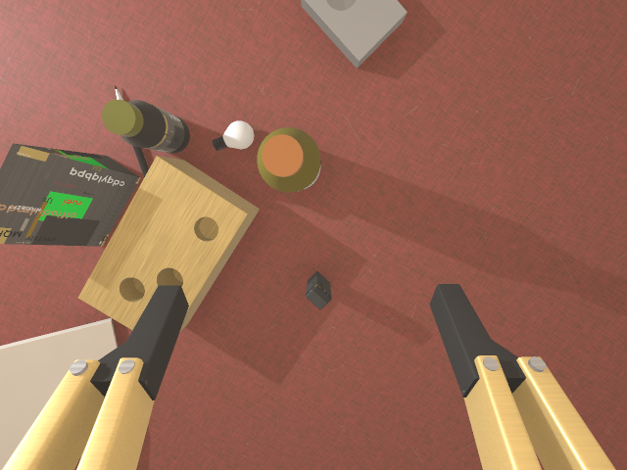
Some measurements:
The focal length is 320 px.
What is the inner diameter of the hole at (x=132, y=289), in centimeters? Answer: 2.8
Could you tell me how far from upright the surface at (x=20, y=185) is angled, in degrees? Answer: 22
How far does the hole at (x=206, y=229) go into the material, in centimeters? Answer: 1.5
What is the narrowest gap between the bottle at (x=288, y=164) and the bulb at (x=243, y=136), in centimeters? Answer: 3.0
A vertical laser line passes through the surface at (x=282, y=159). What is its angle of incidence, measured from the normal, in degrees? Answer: 0
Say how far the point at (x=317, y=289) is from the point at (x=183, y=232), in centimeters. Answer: 15.3
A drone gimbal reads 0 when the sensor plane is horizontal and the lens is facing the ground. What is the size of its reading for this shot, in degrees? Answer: 9
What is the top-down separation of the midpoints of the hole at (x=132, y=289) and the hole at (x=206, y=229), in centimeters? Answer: 10.7
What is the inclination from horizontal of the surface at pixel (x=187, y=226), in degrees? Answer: 0
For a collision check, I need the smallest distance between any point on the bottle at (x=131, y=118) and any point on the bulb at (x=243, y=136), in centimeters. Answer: 3.3
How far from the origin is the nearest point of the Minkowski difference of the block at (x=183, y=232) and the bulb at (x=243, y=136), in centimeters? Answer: 3.2
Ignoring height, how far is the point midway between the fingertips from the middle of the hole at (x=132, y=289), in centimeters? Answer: 20.9
